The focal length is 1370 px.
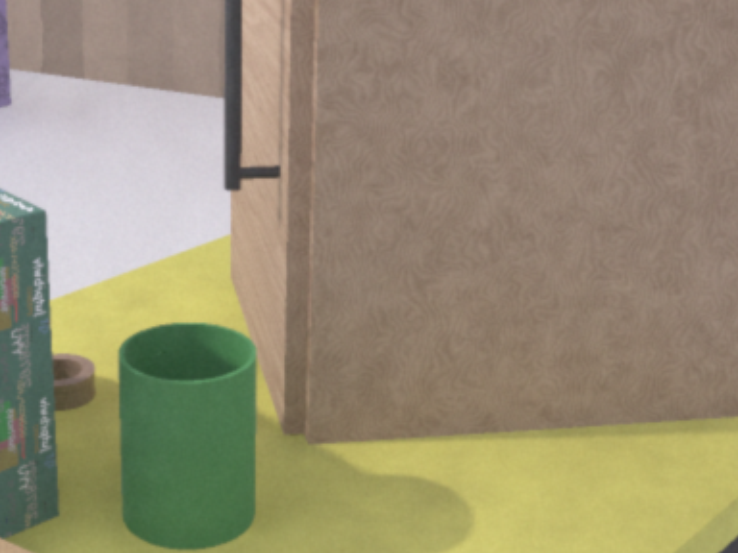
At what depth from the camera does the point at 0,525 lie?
2.531ft

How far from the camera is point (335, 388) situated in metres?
0.883

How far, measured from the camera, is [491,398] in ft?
2.990

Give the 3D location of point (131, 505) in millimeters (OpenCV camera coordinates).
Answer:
(-136, 131, 784)

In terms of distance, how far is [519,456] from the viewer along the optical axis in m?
0.896

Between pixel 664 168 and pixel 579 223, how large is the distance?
6.3 centimetres

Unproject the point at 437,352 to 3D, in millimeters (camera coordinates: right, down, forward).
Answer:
(43, 48, 889)

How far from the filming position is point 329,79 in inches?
31.58

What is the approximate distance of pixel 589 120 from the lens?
2.788ft

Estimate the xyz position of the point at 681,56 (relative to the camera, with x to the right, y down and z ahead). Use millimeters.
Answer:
(190, -135, 847)

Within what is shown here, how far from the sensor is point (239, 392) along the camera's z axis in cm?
75.8

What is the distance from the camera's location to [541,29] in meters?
0.820

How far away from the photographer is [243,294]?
1063 mm
